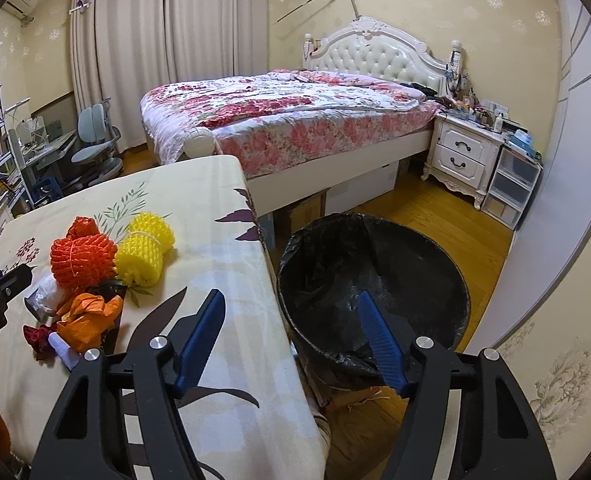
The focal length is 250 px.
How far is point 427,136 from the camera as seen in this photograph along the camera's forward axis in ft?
4.861

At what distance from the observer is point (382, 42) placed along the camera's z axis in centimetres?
163.8

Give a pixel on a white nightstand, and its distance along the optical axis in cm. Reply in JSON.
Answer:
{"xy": [464, 154], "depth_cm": 133.0}

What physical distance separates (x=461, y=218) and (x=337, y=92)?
1101 millimetres

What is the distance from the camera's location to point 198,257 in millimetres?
248

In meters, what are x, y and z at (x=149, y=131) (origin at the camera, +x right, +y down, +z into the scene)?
(-0.760, -0.555, 1.022)

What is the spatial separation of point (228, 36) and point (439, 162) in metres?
2.766

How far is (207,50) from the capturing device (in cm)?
214.4

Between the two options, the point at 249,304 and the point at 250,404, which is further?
the point at 249,304

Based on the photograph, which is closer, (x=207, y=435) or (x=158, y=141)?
(x=207, y=435)

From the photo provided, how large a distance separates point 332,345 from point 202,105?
0.957 metres

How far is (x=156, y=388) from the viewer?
0.171 ft

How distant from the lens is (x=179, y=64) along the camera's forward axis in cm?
206.7

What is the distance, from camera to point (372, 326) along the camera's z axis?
98 mm

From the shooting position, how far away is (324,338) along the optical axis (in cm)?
33.3

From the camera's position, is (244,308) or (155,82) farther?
(155,82)

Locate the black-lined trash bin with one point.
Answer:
(375, 291)

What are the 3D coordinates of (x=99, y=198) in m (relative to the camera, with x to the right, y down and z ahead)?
(-0.367, -0.074, 0.348)

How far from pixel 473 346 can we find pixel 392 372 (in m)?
0.864
